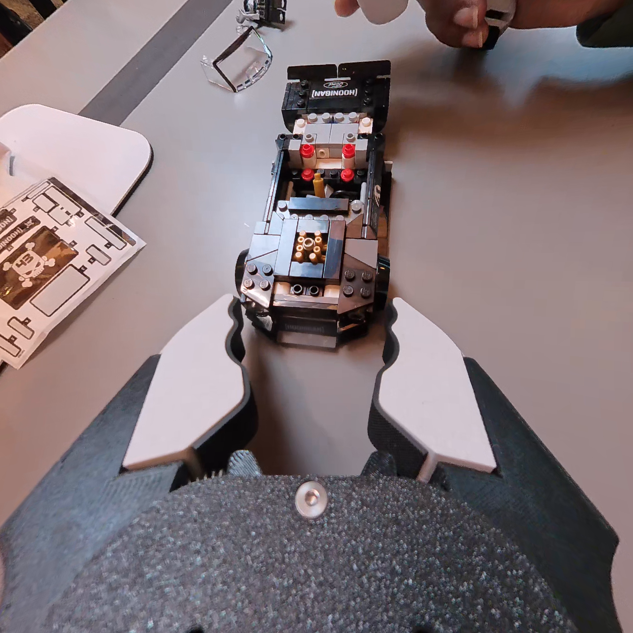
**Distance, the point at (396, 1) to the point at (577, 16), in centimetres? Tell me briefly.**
The distance from the point at (396, 1) to the point at (577, 16) is 10.9 cm.

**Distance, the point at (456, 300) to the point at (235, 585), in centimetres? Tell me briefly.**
The distance from the point at (456, 300) to the point at (235, 585) is 14.4 cm.

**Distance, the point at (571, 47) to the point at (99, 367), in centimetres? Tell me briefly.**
The distance from the point at (571, 47) to the point at (99, 367) is 37.5 cm.

